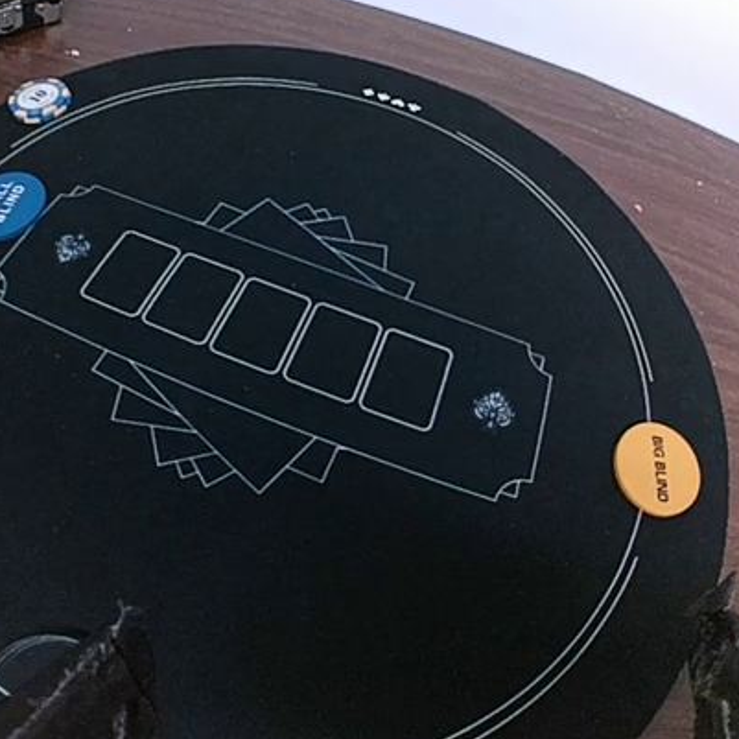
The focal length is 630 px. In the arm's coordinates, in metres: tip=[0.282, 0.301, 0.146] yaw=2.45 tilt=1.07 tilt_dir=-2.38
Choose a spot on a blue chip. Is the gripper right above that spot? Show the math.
Blue chip: at (8, 201)
Spot straight below the gripper: (347, 695)
Offset right in the image ≈ -0.198 m
Offset up in the image ≈ 0.210 m
Image right, in the arm's axes = (cos(yaw), sin(yaw)) = (cos(2.45), sin(2.45)) = (-0.770, 0.638)
Image up, in the arm's axes = (-sin(yaw), cos(yaw)) = (-0.638, -0.770)
Move = offset right × image right + offset up × image up = -0.198 × (-0.770, 0.638) + 0.210 × (-0.638, -0.770) = (0.018, -0.288) m
Target = tip + move = (0.282, 0.301) + (0.018, -0.288) = (0.300, 0.013) m
Length of the move = √(0.018² + (-0.288)²) = 0.289 m
Lined up (within 0.02 m)? 0.289 ≥ 0.02, so no
